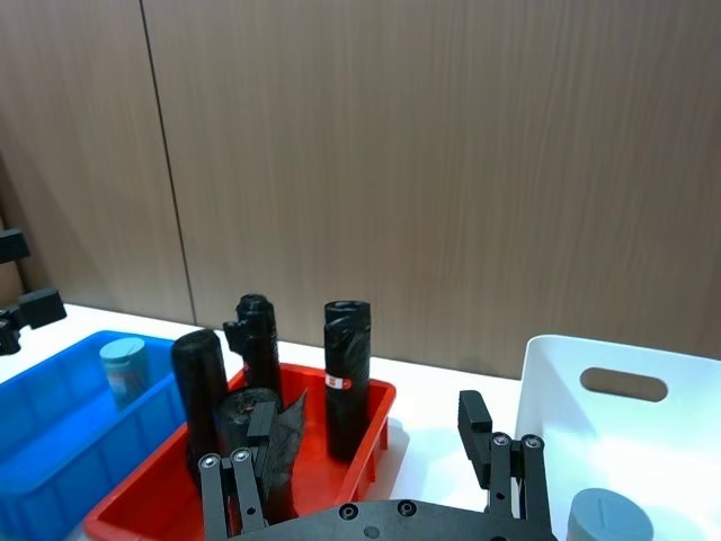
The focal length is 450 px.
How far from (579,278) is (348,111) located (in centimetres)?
34.2

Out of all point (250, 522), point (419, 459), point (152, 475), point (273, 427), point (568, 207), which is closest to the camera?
point (250, 522)

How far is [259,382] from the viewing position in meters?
0.465

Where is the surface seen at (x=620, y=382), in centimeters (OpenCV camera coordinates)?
(32.3, 13.8, 54.3)

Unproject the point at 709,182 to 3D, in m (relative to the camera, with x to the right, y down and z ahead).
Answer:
(0.352, -0.090, 0.441)

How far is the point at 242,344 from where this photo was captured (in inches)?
17.67

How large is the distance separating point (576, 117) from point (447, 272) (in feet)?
0.743

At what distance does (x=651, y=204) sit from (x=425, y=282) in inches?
10.53

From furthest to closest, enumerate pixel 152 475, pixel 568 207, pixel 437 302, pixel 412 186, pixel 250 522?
pixel 437 302 → pixel 412 186 → pixel 568 207 → pixel 152 475 → pixel 250 522

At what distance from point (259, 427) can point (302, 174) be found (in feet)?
1.593

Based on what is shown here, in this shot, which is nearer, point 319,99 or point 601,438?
point 601,438

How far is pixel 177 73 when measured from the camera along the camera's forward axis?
1.985ft

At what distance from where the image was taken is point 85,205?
74.4cm

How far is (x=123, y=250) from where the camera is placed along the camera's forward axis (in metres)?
0.751

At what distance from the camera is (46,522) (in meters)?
0.363

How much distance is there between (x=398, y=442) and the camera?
1.597 feet

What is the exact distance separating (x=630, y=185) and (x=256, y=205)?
46.6cm

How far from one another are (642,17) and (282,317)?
56.6 centimetres

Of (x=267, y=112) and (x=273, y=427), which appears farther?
(x=267, y=112)

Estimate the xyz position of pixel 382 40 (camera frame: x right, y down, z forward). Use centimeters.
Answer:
(2.7, -26.3, 50.2)

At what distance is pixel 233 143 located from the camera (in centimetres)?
61.4

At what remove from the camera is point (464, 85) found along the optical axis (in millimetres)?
489

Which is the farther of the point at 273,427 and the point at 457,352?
the point at 457,352
